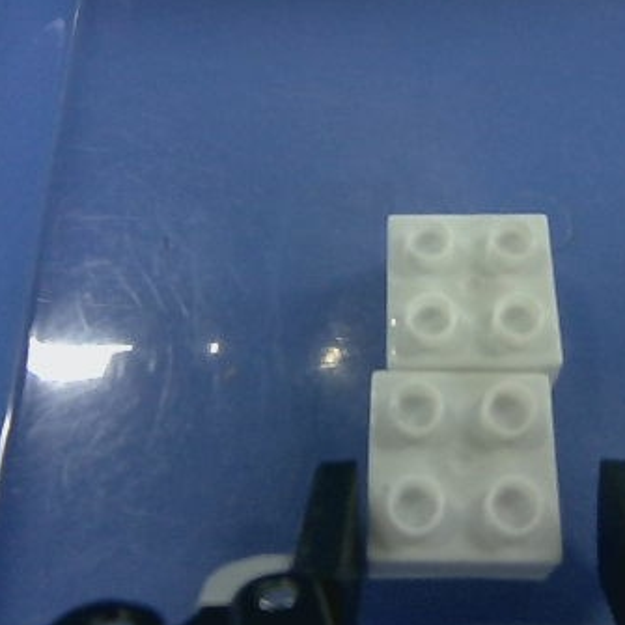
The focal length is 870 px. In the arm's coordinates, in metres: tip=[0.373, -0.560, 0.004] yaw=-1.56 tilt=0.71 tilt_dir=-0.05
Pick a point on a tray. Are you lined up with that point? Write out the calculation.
Tray: pixel (254, 4)
Where the gripper would land if it went straight down: (478, 512)
Offset right in the picture ≈ -0.052 m
Offset up in the picture ≈ 0.131 m
Picture right, in the arm's axes = (cos(yaw), sin(yaw)) = (cos(-1.56), sin(-1.56)) = (0.011, -1.000)
Picture up, in the arm's axes = (-sin(yaw), cos(yaw)) = (1.000, 0.011)
Move = offset right · picture right + offset up · picture up = -0.052 · (0.011, -1.000) + 0.131 · (1.000, 0.011) = (0.130, 0.053) m
Target = tip + move = (0.373, -0.560) + (0.130, 0.053) = (0.503, -0.507) m
Distance to move = √(0.130² + 0.053²) = 0.140 m
Lined up (within 0.02 m)? 0.140 ≥ 0.02, so no
